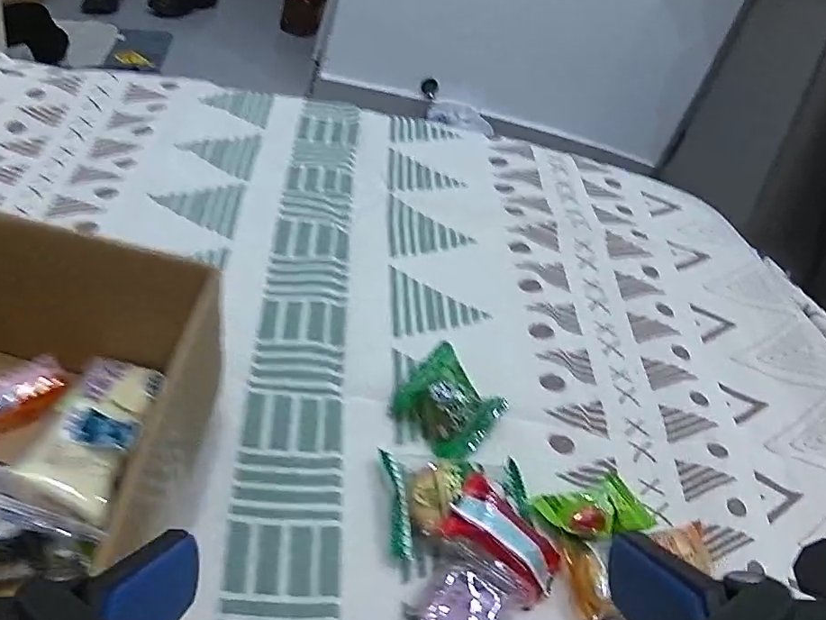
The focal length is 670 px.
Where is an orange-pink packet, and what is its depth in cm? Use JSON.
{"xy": [13, 397], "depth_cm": 28.8}
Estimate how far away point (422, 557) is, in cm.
32.4
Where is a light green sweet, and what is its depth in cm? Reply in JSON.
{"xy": [581, 510], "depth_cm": 34.6}
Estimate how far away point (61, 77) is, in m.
0.538
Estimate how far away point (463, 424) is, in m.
0.370
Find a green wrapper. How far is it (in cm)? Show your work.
Pixel: (446, 399)
Endpoints: (410, 371), (485, 436)
Apparent size = √((485 − 410)² + (436 − 371)²) = 99 px
Actual size ≈ 5.7 cm
Depth = focal length × actual size / apparent size = 670 × 5.7 / 99 = 38.6 cm
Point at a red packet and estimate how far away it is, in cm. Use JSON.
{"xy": [495, 528], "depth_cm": 30.8}
